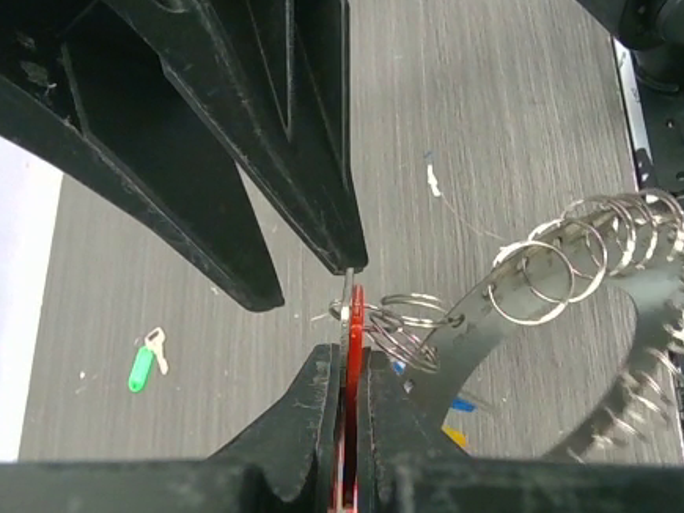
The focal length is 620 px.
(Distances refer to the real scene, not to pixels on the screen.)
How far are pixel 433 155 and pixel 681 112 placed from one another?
188 millimetres

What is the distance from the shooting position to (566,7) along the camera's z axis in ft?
1.628

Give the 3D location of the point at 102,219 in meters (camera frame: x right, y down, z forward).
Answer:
(-0.296, -0.045, 0.770)

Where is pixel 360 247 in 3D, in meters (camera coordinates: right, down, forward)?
(0.005, -0.002, 0.165)

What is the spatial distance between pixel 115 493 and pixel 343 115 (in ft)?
0.491

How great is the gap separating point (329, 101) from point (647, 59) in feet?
1.045

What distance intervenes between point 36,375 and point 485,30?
0.634 m

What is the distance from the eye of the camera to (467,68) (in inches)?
20.90

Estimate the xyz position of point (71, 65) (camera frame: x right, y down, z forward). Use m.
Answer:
(-0.065, -0.046, 0.150)

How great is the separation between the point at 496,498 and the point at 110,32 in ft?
0.528

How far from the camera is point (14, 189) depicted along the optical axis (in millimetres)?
827

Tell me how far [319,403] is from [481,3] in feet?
1.711

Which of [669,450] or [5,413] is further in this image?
[5,413]

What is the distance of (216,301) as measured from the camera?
2.006ft

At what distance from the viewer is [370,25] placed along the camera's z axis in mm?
615

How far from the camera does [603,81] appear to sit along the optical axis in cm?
45.7

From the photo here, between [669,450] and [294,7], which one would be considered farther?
[669,450]

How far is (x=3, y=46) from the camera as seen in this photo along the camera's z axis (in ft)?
0.459

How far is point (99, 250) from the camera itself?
0.753 metres

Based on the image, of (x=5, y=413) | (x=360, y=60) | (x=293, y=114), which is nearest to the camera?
(x=293, y=114)

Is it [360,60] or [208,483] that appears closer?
[208,483]

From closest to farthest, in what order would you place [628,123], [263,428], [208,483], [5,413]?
[208,483] → [263,428] → [628,123] → [5,413]

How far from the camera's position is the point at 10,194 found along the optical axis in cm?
82.2
